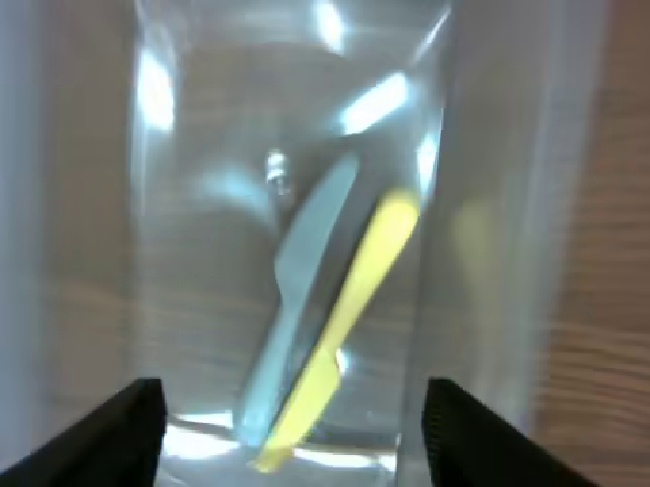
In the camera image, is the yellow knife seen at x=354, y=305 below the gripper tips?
No.

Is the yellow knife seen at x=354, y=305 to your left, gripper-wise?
no

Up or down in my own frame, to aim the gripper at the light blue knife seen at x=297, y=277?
You'd move down.

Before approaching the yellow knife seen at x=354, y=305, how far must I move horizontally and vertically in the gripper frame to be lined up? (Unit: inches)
Move the gripper 1.4 in to the right and 2.4 in down.

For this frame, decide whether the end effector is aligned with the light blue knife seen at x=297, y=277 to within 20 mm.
no

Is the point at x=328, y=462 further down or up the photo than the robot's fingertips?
In the photo, the point at x=328, y=462 appears further down.

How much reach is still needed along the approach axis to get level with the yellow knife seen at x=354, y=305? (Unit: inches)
The yellow knife seen at x=354, y=305: 5.2 in.

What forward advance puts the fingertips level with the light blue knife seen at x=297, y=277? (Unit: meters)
Roughly 0.137 m.

